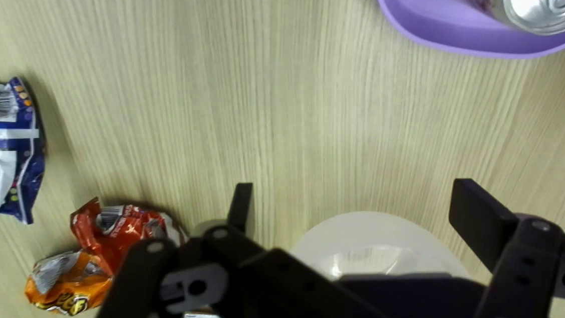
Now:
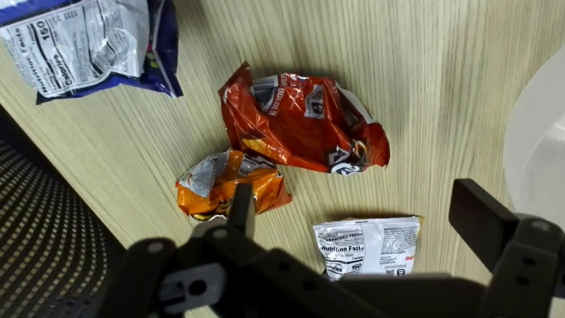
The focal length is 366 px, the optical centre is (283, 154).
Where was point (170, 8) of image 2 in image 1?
[39, 157]
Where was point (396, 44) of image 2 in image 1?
[215, 199]
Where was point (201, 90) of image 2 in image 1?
[65, 202]
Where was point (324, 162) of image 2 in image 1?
hidden
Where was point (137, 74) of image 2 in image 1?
out of view
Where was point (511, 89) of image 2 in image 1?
[297, 239]
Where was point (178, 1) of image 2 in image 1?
[53, 145]
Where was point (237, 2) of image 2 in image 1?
[98, 154]
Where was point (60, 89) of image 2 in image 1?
out of view
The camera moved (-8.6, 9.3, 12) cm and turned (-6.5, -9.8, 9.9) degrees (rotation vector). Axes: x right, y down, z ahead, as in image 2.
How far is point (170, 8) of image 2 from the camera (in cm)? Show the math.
Same point in image 1: (39, 157)
Lens distortion: small
Corrected for the turn = (39, 157) rotated by (6.5, 9.8, -9.9) degrees = (121, 150)
Disparity in y = 150 − 8 = 142 px
Pixels from centre = 150 − 154 = -4 px
Depth = (focal length × move down − pixels from centre × move ahead) / disparity = (366 × 9.3 − (-4) × 12) / 142 = (3403.8 − (-48)) / 142 = 3451.8 / 142 = 24.3 cm
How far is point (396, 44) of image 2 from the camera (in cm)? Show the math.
Same point in image 1: (215, 199)
Lens distortion: small
Corrected for the turn = (215, 199) rotated by (6.5, 9.8, -9.9) degrees = (283, 162)
Disparity in y = 162 − 44 = 118 px
Pixels from centre = 162 − 154 = 8 px
Depth = (focal length × move down − pixels from centre × move ahead) / disparity = (366 × 9.3 − 8 × 12) / 118 = (3403.8 − 96) / 118 = 3307.8 / 118 = 28.0 cm
